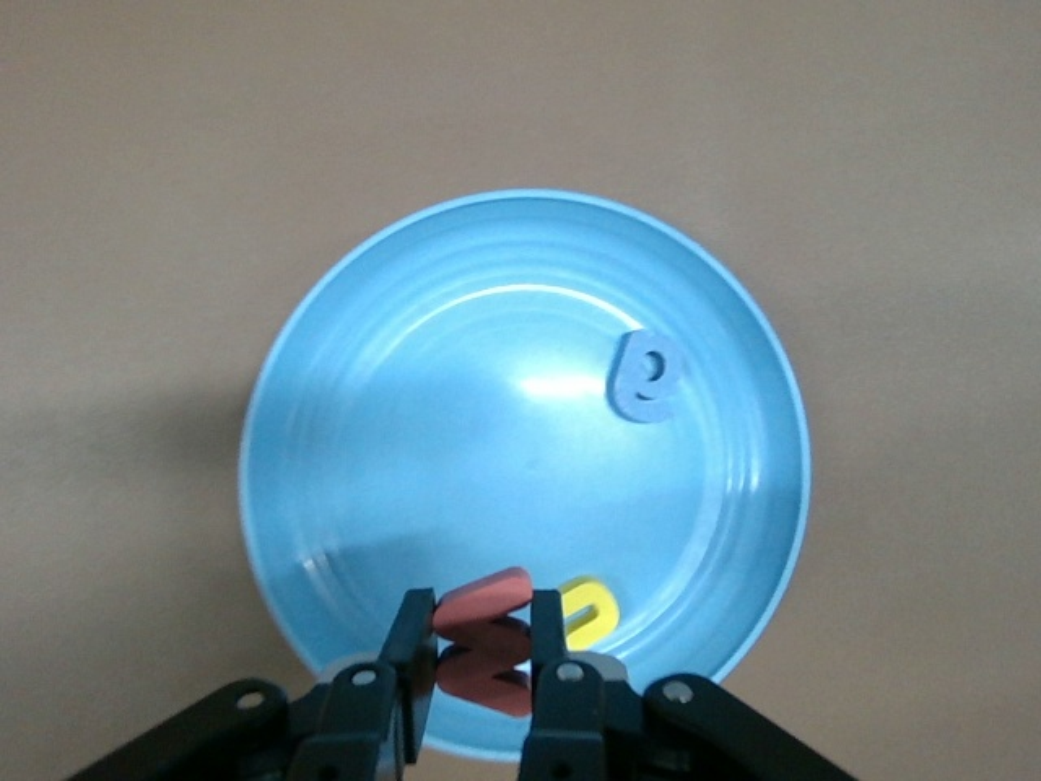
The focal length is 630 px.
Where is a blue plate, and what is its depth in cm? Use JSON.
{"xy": [425, 423], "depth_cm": 23.3}
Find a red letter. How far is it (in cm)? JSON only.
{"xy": [483, 625], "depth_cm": 15.0}
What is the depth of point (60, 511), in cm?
22.3
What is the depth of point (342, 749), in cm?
9.0
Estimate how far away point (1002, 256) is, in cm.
26.1
